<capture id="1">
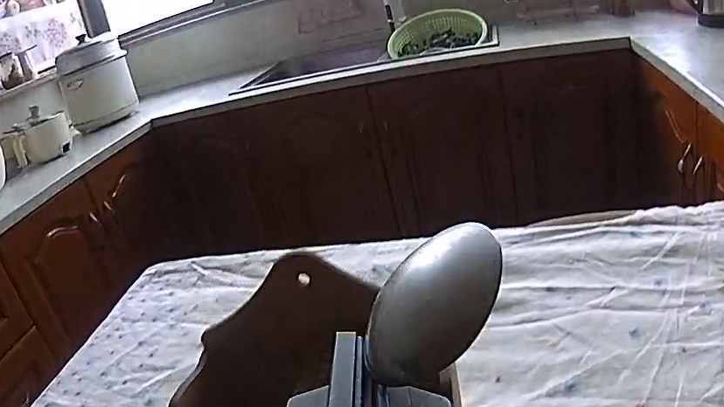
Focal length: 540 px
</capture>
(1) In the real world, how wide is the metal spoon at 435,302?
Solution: 0.8 in
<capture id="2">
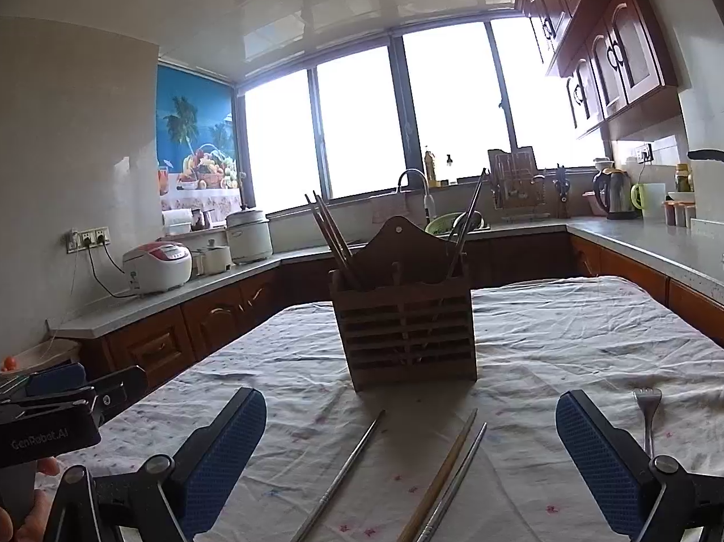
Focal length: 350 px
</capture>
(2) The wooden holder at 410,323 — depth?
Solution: 14.6 in
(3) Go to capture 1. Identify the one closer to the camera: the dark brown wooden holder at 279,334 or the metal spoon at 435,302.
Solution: the metal spoon
